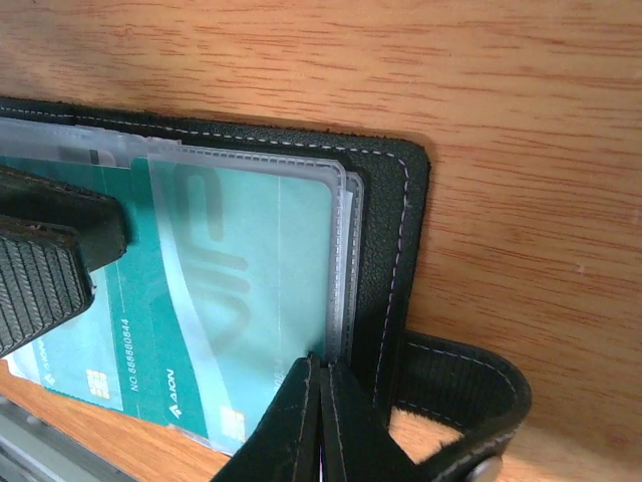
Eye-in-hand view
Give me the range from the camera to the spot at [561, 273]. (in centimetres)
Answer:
roughly 7.1 cm
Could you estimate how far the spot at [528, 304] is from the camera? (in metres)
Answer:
roughly 0.075 m
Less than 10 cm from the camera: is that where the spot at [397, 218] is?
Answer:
yes
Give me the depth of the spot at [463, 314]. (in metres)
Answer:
roughly 0.081 m
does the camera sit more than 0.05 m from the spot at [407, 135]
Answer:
yes
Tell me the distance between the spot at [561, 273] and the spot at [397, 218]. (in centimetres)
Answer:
roughly 3.1 cm
